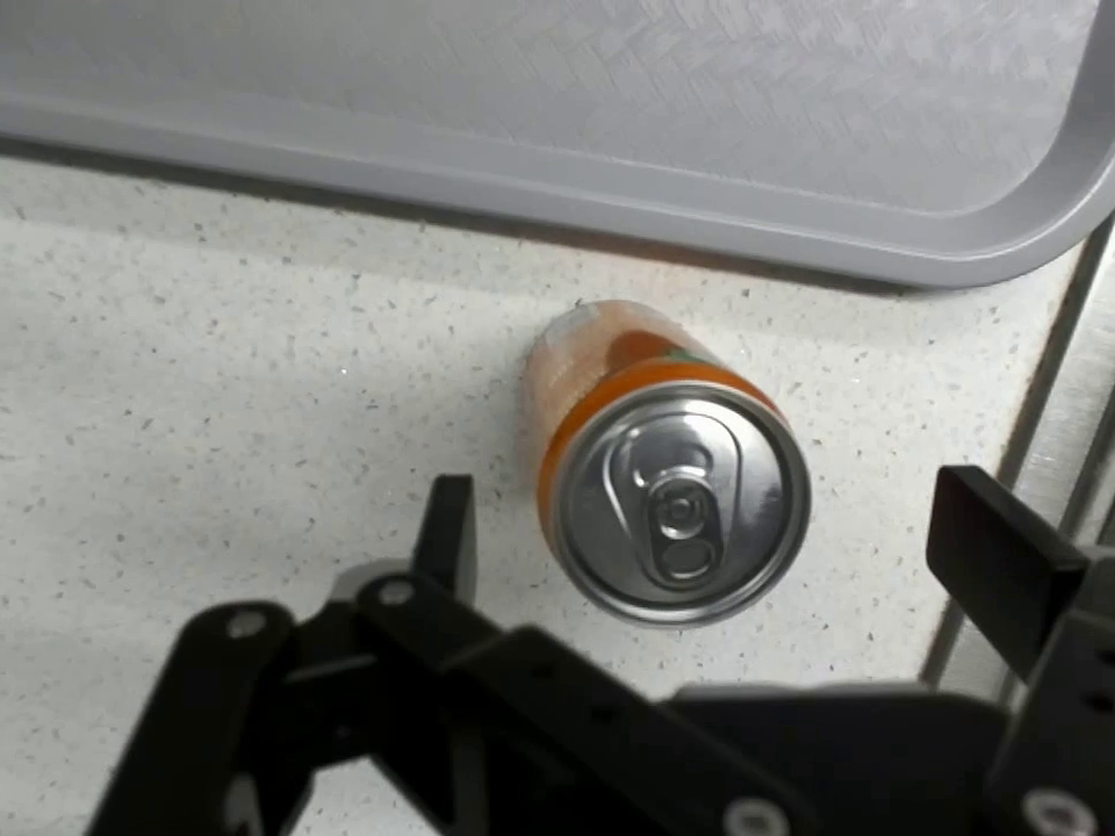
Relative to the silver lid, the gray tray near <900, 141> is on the right in the image.
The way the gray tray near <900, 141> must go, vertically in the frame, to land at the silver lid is down.
